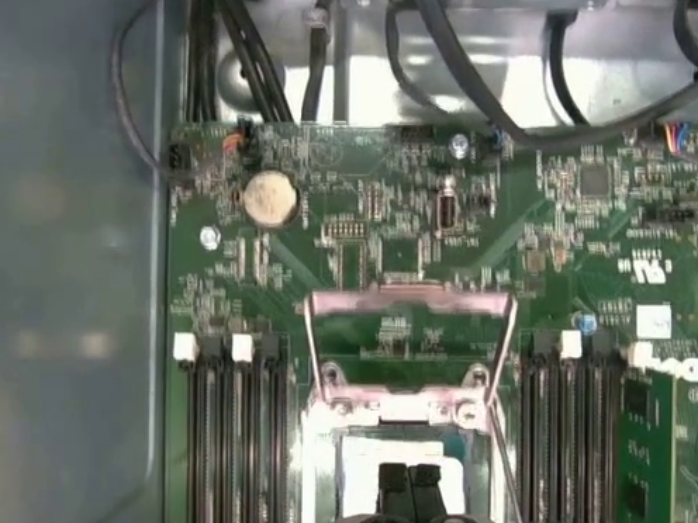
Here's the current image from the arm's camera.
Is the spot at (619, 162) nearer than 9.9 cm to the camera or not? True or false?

false

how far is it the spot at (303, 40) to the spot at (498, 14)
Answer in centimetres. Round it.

~8 cm

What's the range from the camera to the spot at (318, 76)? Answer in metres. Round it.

~0.23 m

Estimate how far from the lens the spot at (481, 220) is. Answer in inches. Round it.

~8 in

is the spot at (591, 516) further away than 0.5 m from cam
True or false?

false

